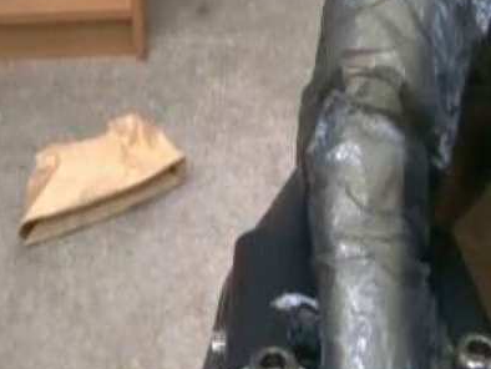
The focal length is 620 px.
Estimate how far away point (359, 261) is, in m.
0.11
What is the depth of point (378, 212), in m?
0.11
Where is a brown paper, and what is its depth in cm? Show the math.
Pixel: (82, 182)
Opposite edges: (24, 203), (172, 144)
Size in pixels = √((172 − 24)² + (203 − 144)²) = 159 px
Real size ≈ 17.8 cm
Depth = focal length × real size ÷ size in pixels = 620 × 17.8 ÷ 159 = 69.4 cm
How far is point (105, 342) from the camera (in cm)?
63.5
